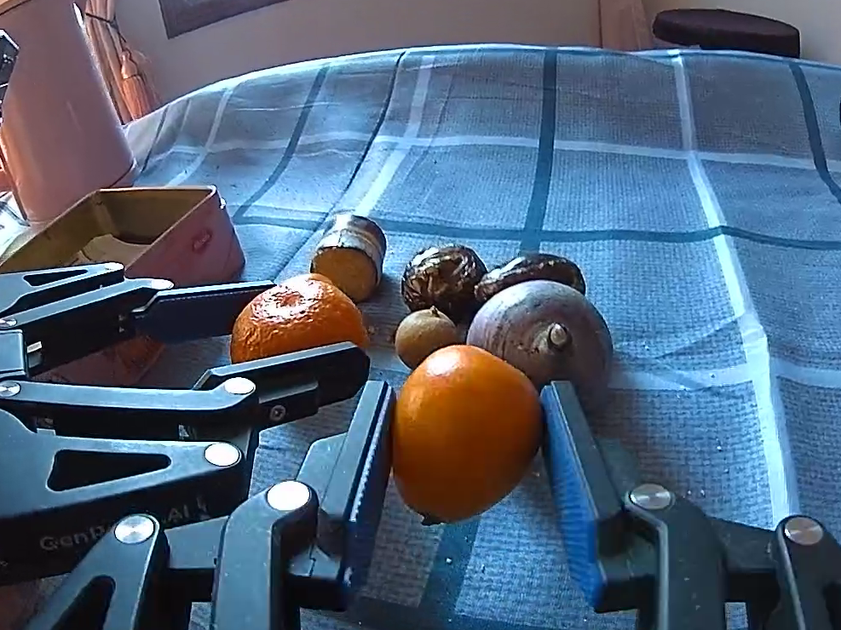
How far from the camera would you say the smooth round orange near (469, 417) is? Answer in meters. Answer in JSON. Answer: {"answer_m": 0.102}
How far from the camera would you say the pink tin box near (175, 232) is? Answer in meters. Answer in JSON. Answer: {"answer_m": 0.242}
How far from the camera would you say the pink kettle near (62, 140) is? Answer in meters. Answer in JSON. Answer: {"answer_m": 0.371}
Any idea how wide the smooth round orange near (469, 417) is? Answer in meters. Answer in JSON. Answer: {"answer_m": 0.031}
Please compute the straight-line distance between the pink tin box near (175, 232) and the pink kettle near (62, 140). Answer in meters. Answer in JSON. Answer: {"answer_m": 0.275}
